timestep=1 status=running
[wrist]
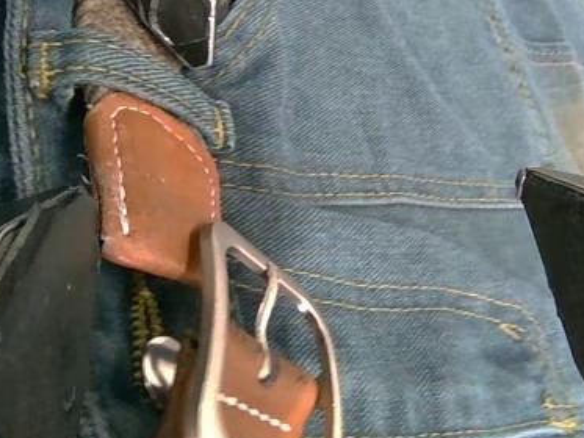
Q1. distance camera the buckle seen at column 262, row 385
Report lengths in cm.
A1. 10.6 centimeters

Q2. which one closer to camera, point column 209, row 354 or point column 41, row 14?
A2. point column 209, row 354

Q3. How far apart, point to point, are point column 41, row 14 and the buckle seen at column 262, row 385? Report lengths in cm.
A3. 8.3 centimeters

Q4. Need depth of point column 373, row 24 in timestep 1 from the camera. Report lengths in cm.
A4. 22.1 centimeters

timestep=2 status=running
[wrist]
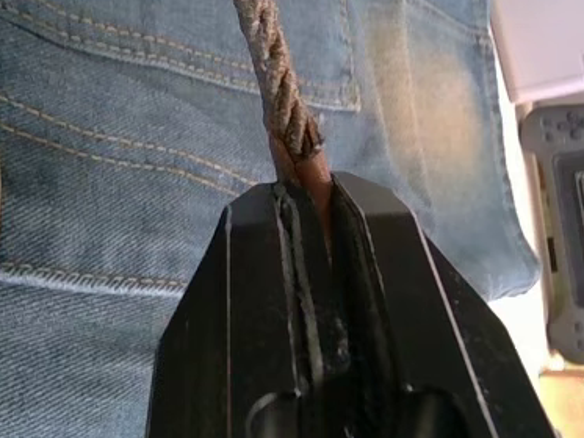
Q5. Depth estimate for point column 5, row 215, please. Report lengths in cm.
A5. 13.4 centimeters

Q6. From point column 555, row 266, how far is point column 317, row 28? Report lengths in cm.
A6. 36.7 centimeters

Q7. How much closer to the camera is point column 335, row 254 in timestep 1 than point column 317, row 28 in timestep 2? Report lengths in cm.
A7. 10.9 centimeters

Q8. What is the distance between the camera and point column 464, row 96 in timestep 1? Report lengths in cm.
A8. 24.7 centimeters

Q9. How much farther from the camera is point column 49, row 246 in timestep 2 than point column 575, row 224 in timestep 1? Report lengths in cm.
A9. 5.5 centimeters

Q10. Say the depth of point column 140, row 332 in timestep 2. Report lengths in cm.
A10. 16.1 centimeters

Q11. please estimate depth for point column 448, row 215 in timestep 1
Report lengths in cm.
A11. 20.5 centimeters

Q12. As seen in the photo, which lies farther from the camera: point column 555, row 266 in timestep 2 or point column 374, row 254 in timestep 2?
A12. point column 555, row 266 in timestep 2

